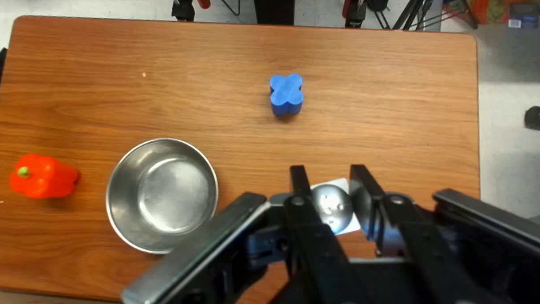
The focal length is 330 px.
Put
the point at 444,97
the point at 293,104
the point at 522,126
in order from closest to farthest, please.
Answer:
the point at 293,104
the point at 444,97
the point at 522,126

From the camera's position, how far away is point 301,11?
1.200 metres

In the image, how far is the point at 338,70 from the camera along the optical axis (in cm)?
40.5

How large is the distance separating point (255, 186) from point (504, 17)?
1.125 metres

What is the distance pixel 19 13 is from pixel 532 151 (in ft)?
6.519

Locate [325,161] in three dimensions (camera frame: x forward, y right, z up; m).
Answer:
(0.391, 0.066, -0.011)

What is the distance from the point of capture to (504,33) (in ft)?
3.942

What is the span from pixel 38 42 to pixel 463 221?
52.0 cm

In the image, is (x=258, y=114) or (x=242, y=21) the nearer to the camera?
(x=258, y=114)

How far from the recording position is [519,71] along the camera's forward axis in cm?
118.3

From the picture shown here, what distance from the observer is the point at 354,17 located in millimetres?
467

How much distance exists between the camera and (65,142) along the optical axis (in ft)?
1.360

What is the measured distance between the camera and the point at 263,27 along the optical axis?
0.419 meters

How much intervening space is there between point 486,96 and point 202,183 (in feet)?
3.944

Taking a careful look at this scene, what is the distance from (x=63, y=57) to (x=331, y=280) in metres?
0.479

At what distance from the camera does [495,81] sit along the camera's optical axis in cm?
118.5

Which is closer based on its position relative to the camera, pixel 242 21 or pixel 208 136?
pixel 208 136

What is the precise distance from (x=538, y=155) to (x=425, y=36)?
1.070 meters

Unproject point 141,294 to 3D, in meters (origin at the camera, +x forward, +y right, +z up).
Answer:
(0.080, -0.031, -0.035)

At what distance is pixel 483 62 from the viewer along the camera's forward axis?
3.921 feet

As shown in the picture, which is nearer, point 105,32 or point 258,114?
point 258,114

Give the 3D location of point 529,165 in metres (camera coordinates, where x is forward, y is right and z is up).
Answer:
(1.141, 0.920, -0.048)

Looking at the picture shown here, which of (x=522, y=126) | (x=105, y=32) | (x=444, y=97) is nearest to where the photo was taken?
(x=444, y=97)
